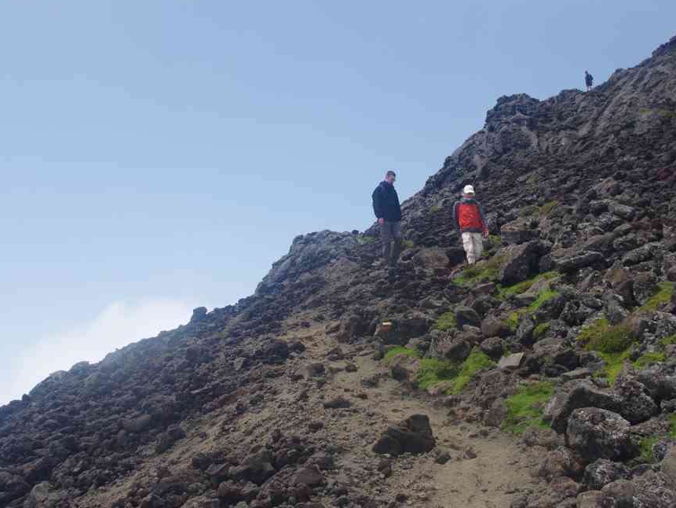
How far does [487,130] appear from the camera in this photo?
163 ft

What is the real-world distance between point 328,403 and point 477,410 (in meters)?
3.29

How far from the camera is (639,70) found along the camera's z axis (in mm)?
44792

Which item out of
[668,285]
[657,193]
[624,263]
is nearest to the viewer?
[668,285]

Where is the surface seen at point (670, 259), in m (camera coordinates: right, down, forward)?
(7.74, 0.12, 13.48)

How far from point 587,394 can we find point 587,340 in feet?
10.6

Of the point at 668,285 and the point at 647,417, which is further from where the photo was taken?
the point at 668,285

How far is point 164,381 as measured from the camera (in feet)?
66.6

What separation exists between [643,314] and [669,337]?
1131 millimetres

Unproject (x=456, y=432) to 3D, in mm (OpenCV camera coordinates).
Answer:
(2362, 3555, 11623)

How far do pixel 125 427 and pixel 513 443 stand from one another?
10882 millimetres

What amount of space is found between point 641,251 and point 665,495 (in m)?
9.61

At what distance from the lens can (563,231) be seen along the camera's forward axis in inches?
777

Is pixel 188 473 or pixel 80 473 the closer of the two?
pixel 188 473

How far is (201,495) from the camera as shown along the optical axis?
1036 centimetres

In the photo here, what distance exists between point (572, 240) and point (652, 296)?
21.0 feet

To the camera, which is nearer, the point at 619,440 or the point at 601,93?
the point at 619,440

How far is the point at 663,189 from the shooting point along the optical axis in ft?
65.3

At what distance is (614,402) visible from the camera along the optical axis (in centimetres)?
926

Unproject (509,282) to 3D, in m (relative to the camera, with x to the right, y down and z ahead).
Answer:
(5.49, 0.91, 18.60)

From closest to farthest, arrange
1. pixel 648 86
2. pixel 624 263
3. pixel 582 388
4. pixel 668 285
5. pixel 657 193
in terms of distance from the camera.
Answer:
1. pixel 582 388
2. pixel 668 285
3. pixel 624 263
4. pixel 657 193
5. pixel 648 86

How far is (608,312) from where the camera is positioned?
1279cm

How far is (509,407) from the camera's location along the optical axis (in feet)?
37.3
